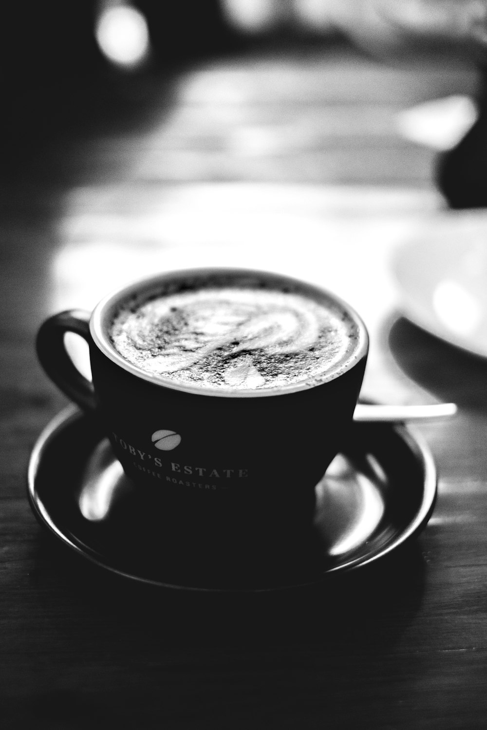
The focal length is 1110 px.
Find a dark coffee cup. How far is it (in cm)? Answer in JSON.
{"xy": [215, 423], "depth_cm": 37.4}
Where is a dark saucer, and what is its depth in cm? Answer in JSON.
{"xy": [229, 556], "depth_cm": 39.1}
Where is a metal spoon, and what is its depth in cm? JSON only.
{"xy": [402, 412], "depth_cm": 43.3}
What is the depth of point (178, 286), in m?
0.462
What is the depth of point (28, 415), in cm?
48.2
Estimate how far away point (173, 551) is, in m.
0.392
